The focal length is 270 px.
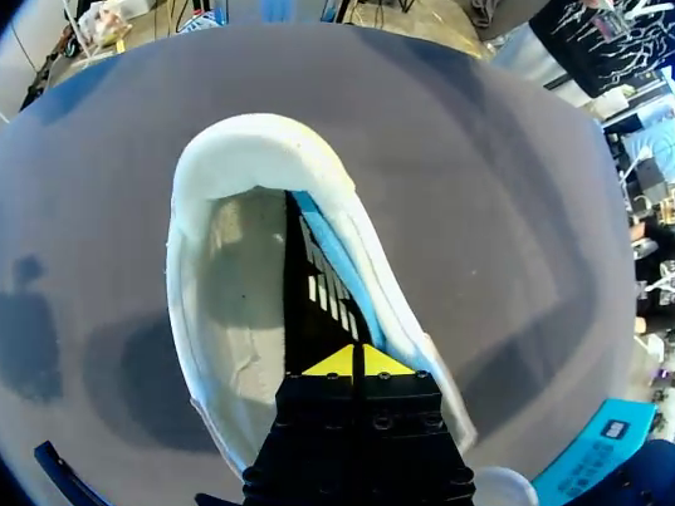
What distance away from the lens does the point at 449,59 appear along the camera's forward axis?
0.788ft

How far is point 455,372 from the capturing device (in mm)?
191

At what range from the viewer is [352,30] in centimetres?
21.3

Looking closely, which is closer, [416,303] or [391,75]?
[416,303]

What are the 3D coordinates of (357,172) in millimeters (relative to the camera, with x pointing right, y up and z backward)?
(15, 60, -193)

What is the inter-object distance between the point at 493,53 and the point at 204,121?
98.07 inches

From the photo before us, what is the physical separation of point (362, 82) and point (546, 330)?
328 mm

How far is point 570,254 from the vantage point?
0.25 m

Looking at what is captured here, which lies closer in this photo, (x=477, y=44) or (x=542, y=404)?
(x=542, y=404)

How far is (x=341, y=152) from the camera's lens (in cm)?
19.2

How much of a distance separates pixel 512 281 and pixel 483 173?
110 millimetres

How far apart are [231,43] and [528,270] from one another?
379 mm

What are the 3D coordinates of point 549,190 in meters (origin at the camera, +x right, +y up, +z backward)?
(0.270, 0.079, -0.253)

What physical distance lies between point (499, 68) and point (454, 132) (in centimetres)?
20.5

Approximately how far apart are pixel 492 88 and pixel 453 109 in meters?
0.11

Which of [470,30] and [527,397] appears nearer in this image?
[527,397]

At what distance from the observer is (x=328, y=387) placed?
0.08m

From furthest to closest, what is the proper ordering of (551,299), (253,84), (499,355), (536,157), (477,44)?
(477,44), (536,157), (551,299), (499,355), (253,84)

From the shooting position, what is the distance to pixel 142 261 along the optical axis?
15.0 centimetres

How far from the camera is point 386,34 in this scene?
22.3 centimetres

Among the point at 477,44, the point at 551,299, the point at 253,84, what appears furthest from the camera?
the point at 477,44

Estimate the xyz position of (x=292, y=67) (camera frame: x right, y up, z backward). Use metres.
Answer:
(-0.044, 0.164, -0.192)

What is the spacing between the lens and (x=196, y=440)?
0.458ft
